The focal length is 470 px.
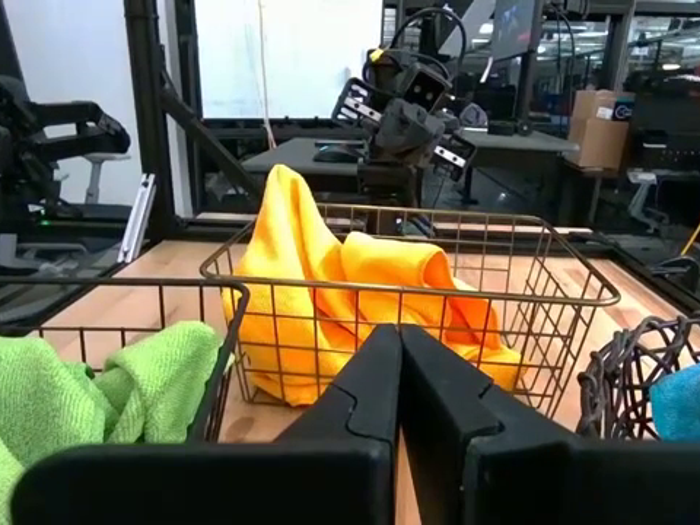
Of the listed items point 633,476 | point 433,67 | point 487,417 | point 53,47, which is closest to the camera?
point 633,476

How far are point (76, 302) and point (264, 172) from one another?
0.643 m

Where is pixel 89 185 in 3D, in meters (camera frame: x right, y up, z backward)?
(-1.239, 0.365, -2.254)

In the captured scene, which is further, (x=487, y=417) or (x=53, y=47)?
(x=53, y=47)

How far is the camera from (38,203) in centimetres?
80.9

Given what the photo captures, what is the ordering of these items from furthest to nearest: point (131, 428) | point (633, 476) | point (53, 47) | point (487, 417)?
point (53, 47)
point (131, 428)
point (487, 417)
point (633, 476)

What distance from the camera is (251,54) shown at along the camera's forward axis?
9.216ft

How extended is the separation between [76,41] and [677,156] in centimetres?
306.8

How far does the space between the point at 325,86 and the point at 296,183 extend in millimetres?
2782

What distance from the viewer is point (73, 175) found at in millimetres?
2288

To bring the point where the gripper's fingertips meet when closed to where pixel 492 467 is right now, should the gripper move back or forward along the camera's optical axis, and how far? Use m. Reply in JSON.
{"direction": "back", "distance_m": 0.057}

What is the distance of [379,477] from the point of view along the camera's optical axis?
0.115 feet

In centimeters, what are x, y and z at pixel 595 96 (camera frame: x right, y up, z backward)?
(115.3, 77.6, -217.9)

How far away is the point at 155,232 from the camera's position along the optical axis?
76.3 cm

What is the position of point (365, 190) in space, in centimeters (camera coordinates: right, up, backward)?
(2.5, 11.4, -74.9)

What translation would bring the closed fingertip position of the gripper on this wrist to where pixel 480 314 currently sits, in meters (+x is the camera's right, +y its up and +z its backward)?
(0.085, -0.020, -0.240)

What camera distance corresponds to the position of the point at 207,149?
74.0 centimetres

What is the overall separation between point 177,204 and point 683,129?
2184mm

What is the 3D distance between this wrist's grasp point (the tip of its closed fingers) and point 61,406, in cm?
18.2

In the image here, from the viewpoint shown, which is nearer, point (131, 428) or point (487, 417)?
point (487, 417)

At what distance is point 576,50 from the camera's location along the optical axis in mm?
3409

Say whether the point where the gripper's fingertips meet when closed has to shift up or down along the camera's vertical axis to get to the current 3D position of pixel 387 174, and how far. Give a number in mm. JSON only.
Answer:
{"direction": "up", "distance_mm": 151}

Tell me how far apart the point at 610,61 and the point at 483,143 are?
119.11 inches

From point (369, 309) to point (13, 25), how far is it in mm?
3013

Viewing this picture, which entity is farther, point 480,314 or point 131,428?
point 480,314

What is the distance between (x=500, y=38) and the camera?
1.267 meters

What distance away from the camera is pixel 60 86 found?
2.607 metres
